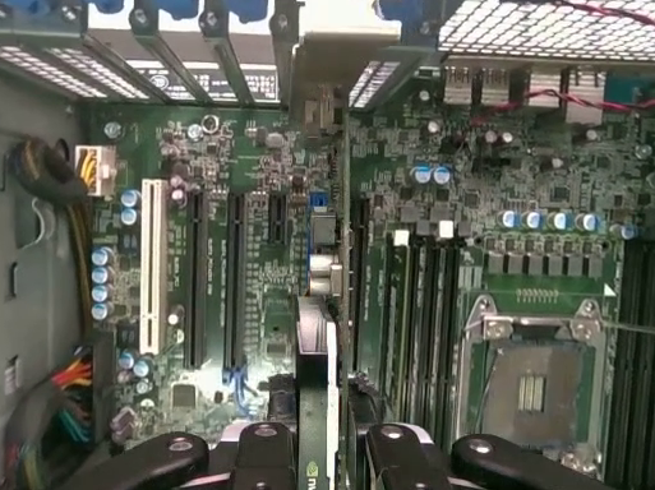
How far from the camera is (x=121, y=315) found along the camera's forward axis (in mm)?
252

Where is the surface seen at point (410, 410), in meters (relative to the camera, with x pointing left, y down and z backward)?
(-0.043, 0.086, -0.267)

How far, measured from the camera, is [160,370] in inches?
10.08

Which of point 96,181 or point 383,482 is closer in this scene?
point 383,482

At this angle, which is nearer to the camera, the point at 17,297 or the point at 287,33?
the point at 287,33

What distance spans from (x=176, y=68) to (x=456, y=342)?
0.19 meters

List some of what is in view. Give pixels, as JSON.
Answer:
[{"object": "gpu", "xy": [316, 357]}]

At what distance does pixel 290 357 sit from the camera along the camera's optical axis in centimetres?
26.1

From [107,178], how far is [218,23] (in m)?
0.12

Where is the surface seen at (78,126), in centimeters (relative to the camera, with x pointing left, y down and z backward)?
(12.5, -5.9, -24.2)

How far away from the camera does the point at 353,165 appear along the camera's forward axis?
25.6 centimetres

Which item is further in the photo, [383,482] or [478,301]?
[478,301]

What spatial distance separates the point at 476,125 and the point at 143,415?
0.746 ft

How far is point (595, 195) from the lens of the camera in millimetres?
266

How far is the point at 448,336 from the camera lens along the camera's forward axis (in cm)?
26.4

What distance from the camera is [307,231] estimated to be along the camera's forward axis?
0.844 feet

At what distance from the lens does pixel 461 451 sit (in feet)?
0.34

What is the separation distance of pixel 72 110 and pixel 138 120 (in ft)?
0.10
